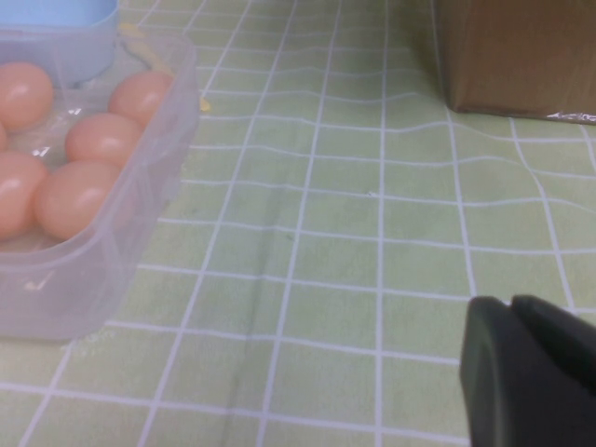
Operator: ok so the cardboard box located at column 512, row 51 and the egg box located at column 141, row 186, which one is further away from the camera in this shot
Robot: cardboard box
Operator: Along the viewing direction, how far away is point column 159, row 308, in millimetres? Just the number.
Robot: 280
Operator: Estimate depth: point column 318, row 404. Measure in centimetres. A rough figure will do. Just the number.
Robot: 24
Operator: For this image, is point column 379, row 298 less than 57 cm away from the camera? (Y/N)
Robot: Y
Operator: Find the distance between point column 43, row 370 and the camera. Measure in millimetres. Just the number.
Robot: 256
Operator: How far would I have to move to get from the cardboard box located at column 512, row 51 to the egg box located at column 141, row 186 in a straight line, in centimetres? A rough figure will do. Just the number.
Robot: 26
